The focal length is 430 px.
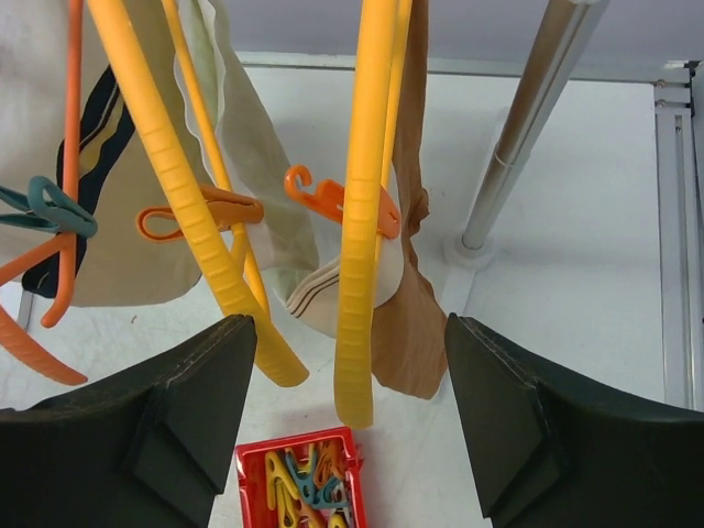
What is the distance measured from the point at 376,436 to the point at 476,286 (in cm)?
21.1

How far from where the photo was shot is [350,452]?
421 mm

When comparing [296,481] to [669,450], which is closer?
[669,450]

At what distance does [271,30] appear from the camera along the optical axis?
1.964 ft

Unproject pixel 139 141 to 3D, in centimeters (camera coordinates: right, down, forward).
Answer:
(-12.7, -7.3, 25.8)

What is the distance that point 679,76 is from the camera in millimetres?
575

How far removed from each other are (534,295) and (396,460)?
0.250 meters

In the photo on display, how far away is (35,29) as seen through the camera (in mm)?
277

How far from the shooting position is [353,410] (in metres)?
0.169

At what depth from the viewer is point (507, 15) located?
20.66 inches

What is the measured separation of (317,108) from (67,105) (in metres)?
0.411

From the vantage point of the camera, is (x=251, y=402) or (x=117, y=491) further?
(x=251, y=402)

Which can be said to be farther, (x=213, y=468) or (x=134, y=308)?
(x=134, y=308)

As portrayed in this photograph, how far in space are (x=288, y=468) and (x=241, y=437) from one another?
0.074 m

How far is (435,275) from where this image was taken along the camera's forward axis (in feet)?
1.741

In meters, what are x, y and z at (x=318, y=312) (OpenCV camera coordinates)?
(-0.016, 0.026, 0.223)

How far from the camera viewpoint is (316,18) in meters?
0.571
